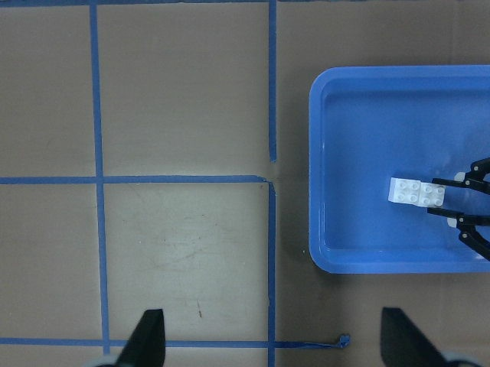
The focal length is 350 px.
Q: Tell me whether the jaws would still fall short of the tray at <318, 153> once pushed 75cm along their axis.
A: No.
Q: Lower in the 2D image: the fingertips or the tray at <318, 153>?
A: The fingertips are lower in the 2D image.
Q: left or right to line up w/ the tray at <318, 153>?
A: For the tray at <318, 153>, it's right.
